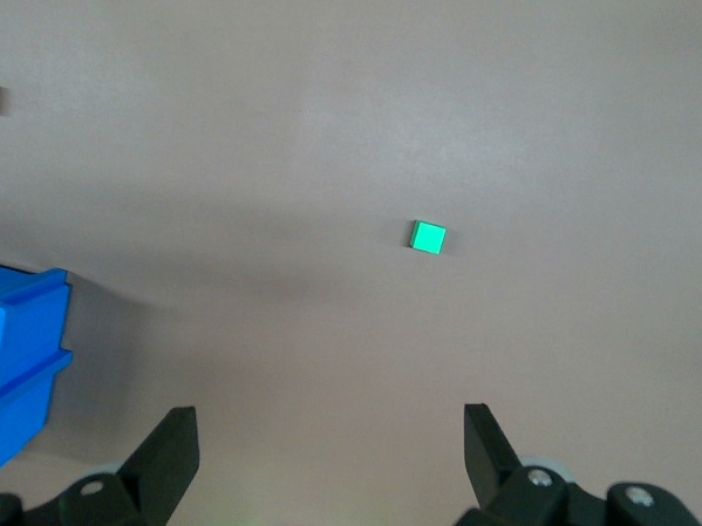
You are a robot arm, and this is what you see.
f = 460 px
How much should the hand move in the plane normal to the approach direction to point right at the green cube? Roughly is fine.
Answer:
right by 10 cm, up by 2 cm
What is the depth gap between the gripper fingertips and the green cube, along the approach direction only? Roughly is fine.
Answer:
43 cm
